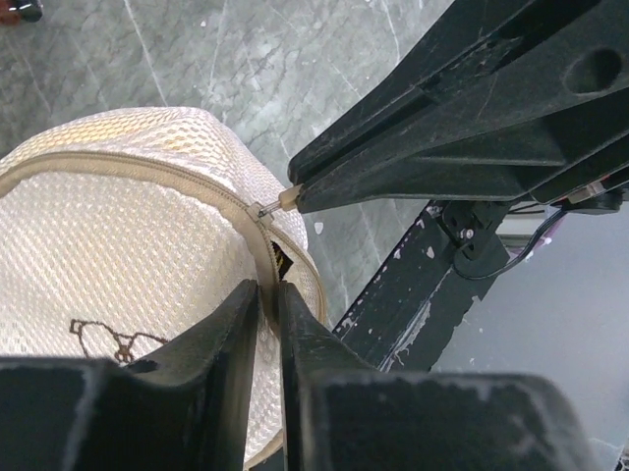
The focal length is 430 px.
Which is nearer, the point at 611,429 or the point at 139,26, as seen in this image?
the point at 139,26

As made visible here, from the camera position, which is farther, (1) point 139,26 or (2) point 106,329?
(1) point 139,26

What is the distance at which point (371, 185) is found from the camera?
13.3cm

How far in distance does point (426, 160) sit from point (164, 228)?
87mm

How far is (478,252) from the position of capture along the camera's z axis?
1.483 feet

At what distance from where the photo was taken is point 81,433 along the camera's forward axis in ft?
0.098

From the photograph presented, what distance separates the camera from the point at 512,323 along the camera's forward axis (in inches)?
19.23

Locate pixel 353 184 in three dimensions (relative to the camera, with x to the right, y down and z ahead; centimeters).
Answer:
(1.1, -1.5, 12.5)

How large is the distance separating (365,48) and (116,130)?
0.945 ft

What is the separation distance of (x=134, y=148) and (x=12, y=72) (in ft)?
0.583

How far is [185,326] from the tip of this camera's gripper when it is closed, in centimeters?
3.6

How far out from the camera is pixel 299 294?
12.5 cm

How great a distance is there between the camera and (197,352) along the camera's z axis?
8.1cm

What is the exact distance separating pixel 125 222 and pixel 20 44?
19.6 cm

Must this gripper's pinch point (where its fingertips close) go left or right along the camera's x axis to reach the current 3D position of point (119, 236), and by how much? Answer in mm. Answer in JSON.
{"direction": "left", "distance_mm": 54}

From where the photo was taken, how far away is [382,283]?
1.303ft

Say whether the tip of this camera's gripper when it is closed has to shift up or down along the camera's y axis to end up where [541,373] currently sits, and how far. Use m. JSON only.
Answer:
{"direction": "down", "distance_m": 0.146}

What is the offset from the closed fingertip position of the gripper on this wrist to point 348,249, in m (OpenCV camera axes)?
(0.046, -0.006, 0.230)

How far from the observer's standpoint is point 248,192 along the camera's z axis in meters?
0.154

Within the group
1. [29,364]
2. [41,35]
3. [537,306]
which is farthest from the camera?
[537,306]

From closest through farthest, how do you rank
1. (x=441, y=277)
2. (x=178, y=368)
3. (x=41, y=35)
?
(x=178, y=368) < (x=41, y=35) < (x=441, y=277)

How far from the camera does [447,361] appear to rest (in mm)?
436

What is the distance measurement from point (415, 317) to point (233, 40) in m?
0.293

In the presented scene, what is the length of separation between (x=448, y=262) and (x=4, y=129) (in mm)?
389

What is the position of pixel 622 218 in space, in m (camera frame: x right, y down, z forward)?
(0.423, -0.024, 0.609)

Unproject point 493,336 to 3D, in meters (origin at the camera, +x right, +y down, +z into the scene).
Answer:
(0.194, 0.110, 0.472)

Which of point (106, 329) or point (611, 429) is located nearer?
point (106, 329)
